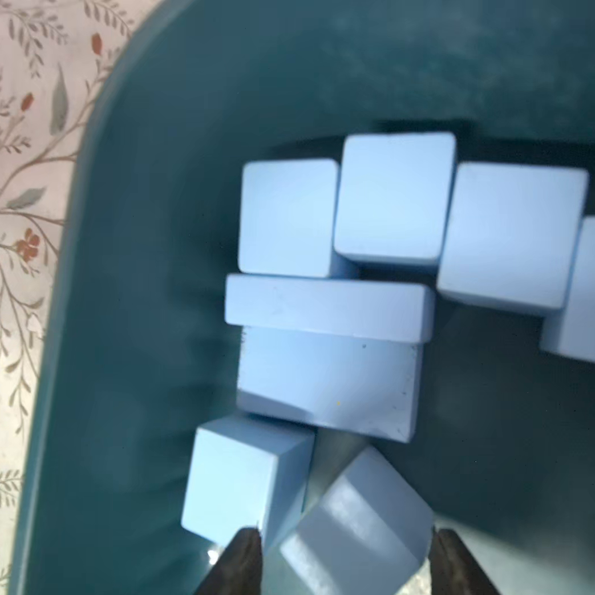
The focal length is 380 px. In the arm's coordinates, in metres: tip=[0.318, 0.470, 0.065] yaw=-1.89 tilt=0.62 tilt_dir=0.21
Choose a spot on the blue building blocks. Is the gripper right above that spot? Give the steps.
Blue building blocks: at (396, 201)
Where the gripper would land: (357, 541)
Offset right in the image ≈ 0.011 m
Offset up in the image ≈ 0.084 m
Image right, in the arm's axes = (cos(yaw), sin(yaw)) = (cos(-1.89), sin(-1.89)) = (-0.314, -0.949)
Image up, in the arm's axes = (-sin(yaw), cos(yaw)) = (0.949, -0.314)
Move = offset right × image right + offset up × image up = 0.011 × (-0.314, -0.949) + 0.084 × (0.949, -0.314) = (0.076, -0.037) m
Target = tip + move = (0.318, 0.470) + (0.076, -0.037) = (0.394, 0.433) m
Length of the move = √(0.076² + (-0.037)²) = 0.085 m
Lined up (within 0.02 m)? 0.085 ≥ 0.02, so no
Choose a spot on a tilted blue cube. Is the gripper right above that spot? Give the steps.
Tilted blue cube: at (359, 569)
Where the gripper would land: (357, 541)
Offset right in the image ≈ 0.001 m
Offset up in the image ≈ -0.006 m
Image right, in the arm's axes = (cos(yaw), sin(yaw)) = (cos(-1.89), sin(-1.89)) = (-0.314, -0.949)
Image up, in the arm's axes = (-sin(yaw), cos(yaw)) = (0.949, -0.314)
Move = offset right × image right + offset up × image up = 0.001 × (-0.314, -0.949) + (-0.006) × (0.949, -0.314) = (-0.006, 0.001) m
Target = tip + move = (0.318, 0.470) + (-0.006, 0.001) = (0.312, 0.471) m
Length of the move = √((-0.006)² + 0.001²) = 0.006 m
Lined up (within 0.02 m)? 0.006 < 0.02, so yes
